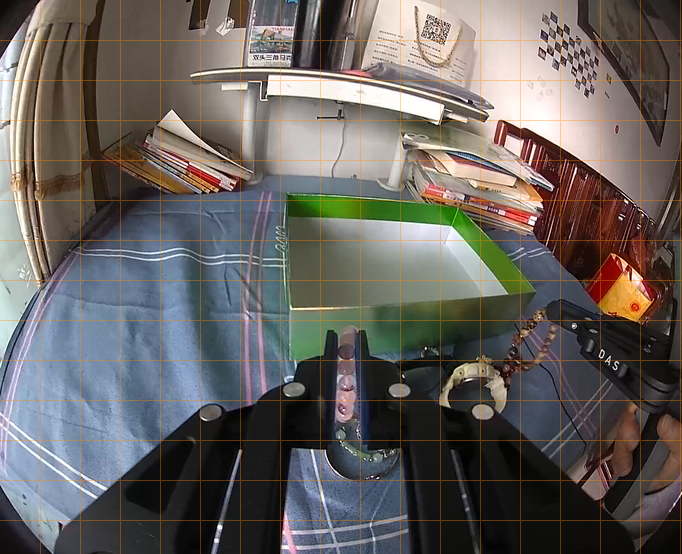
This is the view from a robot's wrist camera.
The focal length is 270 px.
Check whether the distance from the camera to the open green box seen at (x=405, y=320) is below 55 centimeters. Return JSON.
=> {"estimate": true}
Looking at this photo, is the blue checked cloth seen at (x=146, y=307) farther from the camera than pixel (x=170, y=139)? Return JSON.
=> {"estimate": false}
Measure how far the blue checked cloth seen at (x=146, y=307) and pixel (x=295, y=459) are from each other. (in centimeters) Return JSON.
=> {"estimate_cm": 23.0}
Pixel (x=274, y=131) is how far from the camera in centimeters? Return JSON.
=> {"estimate_cm": 55.2}
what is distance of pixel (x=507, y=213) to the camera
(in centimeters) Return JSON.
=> {"estimate_cm": 51.6}
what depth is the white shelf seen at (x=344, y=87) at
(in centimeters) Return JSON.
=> {"estimate_cm": 28.0}
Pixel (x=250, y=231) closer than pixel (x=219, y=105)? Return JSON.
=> {"estimate": true}
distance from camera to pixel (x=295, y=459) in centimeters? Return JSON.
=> {"estimate_cm": 17.1}
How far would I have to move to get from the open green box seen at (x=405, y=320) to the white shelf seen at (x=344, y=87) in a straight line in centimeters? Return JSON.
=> {"estimate_cm": 28.6}
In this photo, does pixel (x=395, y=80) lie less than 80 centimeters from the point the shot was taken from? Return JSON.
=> {"estimate": true}
